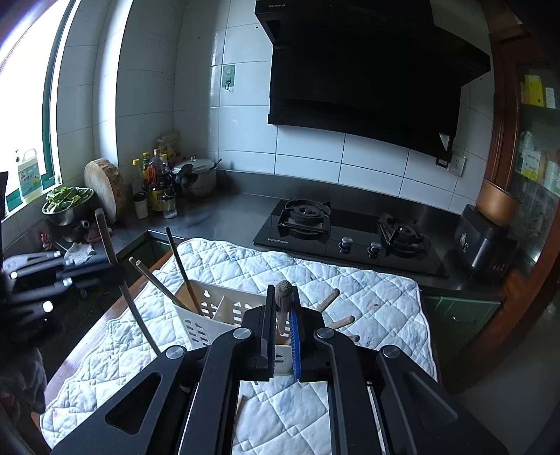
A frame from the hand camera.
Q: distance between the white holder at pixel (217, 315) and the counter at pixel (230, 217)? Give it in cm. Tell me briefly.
Around 62 cm, point to point.

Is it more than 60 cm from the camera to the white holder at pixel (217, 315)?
no

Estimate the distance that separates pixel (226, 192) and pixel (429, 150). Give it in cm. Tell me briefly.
~106 cm

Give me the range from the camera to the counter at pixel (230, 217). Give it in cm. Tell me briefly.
The counter at pixel (230, 217) sits about 88 cm away.

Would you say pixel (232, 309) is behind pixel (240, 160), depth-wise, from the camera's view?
no

